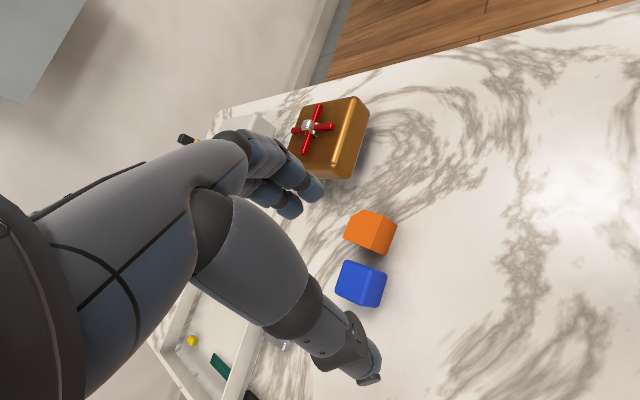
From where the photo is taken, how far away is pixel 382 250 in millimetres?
343

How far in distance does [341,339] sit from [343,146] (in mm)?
306

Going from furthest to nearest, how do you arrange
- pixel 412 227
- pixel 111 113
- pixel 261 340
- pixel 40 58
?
pixel 111 113, pixel 40 58, pixel 261 340, pixel 412 227

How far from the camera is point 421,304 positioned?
30.8 cm

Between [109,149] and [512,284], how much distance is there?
167.1cm

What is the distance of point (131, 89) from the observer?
1390mm

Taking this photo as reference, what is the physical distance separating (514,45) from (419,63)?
12.6 centimetres

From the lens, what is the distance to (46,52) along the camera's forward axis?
1035mm

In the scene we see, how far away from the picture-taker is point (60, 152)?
1.22m

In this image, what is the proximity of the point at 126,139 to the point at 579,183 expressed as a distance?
170.5 centimetres

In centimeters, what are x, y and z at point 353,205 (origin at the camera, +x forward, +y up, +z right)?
(41.5, -0.8, 5.1)

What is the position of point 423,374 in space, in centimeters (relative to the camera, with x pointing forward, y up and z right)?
(28.3, -18.1, 10.8)

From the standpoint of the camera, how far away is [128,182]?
6.0cm

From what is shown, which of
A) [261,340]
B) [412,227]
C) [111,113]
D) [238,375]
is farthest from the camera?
[111,113]

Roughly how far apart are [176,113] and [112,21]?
1.556ft

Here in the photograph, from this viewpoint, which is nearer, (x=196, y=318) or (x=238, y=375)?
(x=238, y=375)

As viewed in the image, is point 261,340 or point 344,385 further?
point 261,340

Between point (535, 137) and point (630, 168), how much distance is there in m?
0.08

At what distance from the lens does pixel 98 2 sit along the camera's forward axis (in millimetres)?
1267

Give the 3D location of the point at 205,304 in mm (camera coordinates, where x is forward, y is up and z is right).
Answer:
(554, -213, -233)

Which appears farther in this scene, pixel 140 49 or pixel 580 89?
pixel 140 49

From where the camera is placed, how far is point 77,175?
1.27m

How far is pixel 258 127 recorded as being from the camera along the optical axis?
0.53m
